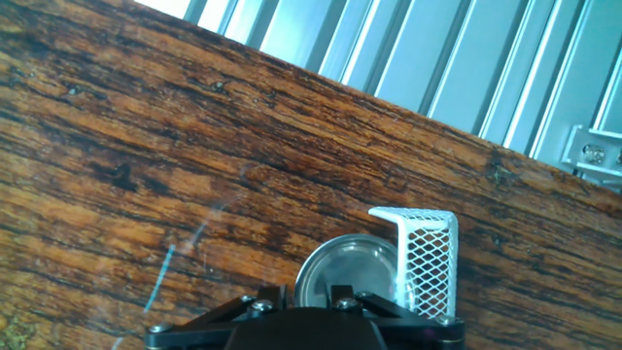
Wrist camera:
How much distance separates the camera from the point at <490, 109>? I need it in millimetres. 301 mm
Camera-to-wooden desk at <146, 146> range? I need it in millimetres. 266 mm
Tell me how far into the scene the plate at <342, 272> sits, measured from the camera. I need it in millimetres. 280 mm
